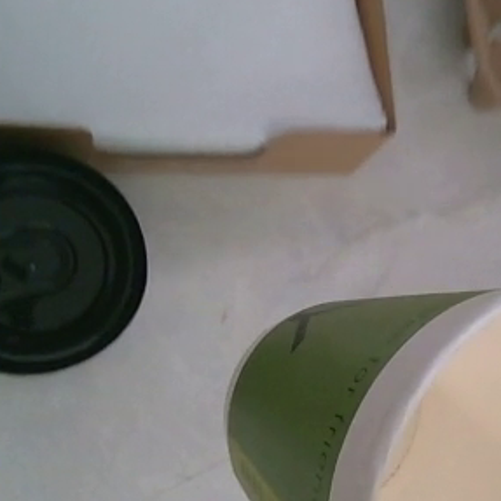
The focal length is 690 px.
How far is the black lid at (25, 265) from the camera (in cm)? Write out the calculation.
Real span ≈ 9.2 cm
Opposite edges: (25, 156), (25, 372)
Span in pixels = 372 - 156 = 216 px
Distance = focal length × real span / span in pixels = 690 × 9.2 / 216 = 29.4 cm
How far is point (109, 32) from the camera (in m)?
0.31
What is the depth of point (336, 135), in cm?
33.6
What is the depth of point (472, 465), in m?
0.18
